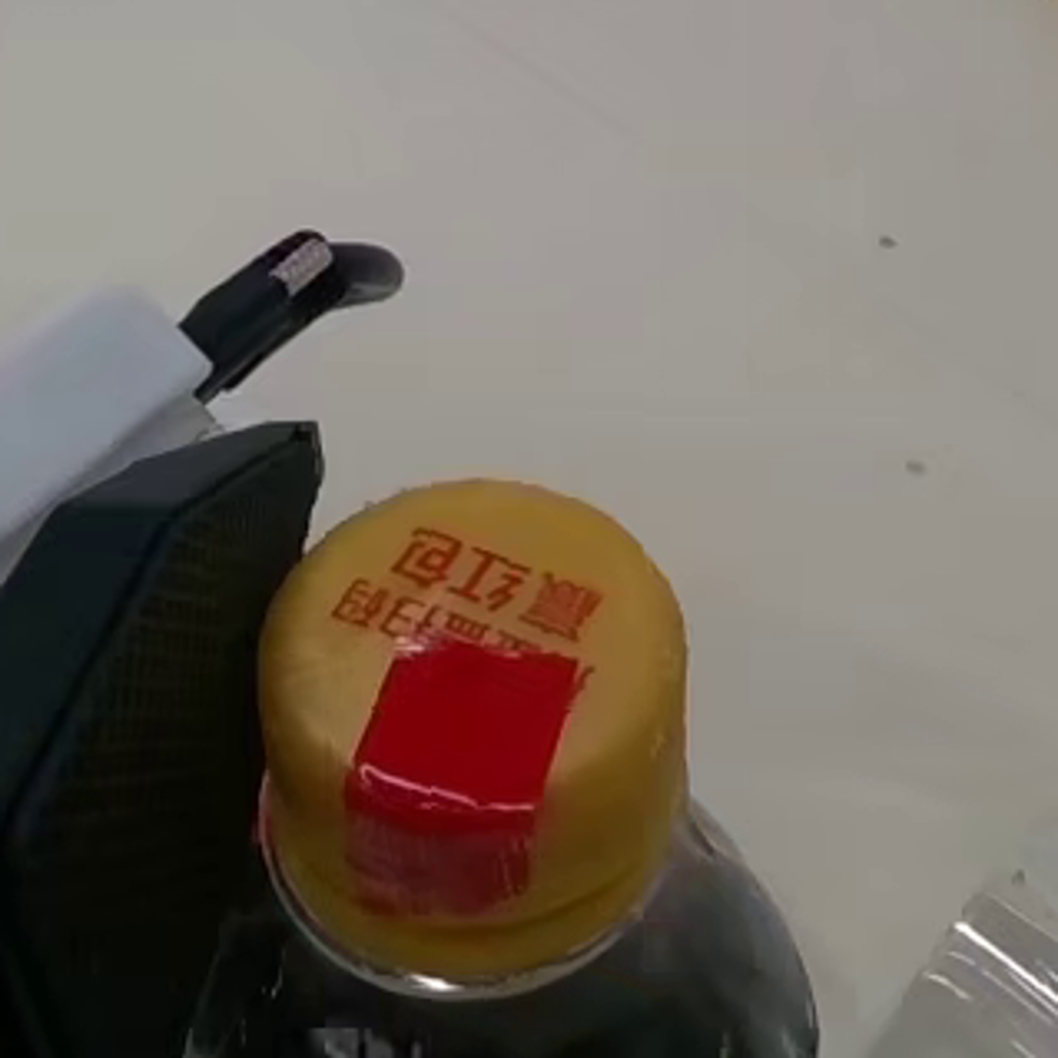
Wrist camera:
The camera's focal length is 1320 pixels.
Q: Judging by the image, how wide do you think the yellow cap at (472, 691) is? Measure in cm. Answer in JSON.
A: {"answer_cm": 2.6}
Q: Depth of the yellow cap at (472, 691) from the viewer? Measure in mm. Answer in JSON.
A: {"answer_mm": 82}
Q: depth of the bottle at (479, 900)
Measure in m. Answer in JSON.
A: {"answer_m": 0.080}
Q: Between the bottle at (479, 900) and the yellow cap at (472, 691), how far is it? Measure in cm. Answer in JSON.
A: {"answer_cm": 1.2}
